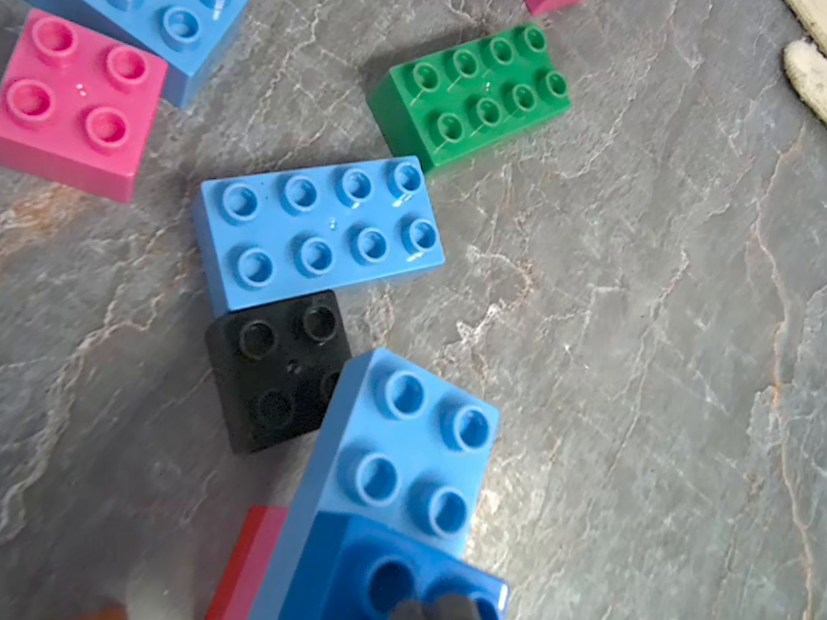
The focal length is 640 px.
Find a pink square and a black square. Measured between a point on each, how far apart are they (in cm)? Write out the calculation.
Pink square: at (68, 124), depth ≈ 15.0 cm
Black square: at (278, 345), depth ≈ 16.0 cm
Difference across the image ≈ 6.8 cm
Depth difference = 16.0 - 15.0 = 1.0 cm
Straight-line distance = √(difference across the image² + depth difference²) = √(6.8² + 1.0²) = 6.9 cm
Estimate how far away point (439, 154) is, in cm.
19.7
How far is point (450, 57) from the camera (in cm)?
20.2
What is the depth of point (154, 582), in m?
0.155
